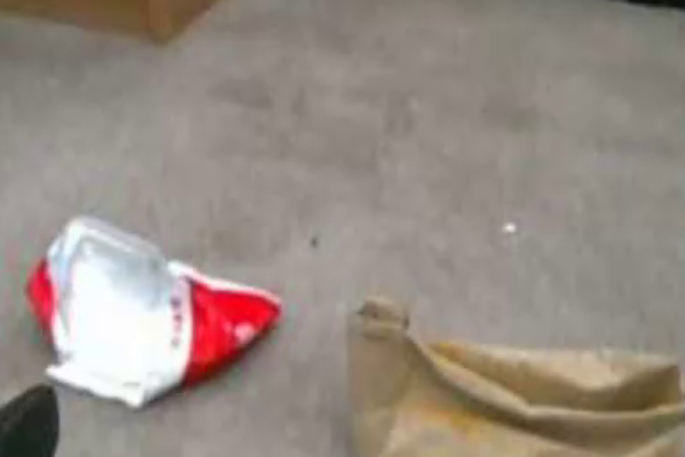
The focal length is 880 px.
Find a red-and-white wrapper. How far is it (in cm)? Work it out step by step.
Pixel: (140, 312)
Endpoints: (29, 279), (227, 365)
Span in pixels = sqrt((227 - 29)^2 + (365 - 279)^2) = 216 px
True span ≈ 13.5 cm
Distance from the camera = focal length * true span / span in pixels = 880 * 13.5 / 216 = 55.0 cm
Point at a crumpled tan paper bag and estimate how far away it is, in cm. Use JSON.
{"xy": [507, 417], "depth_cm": 47.2}
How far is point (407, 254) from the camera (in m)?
0.655
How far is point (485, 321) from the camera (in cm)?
59.9
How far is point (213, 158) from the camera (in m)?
0.757
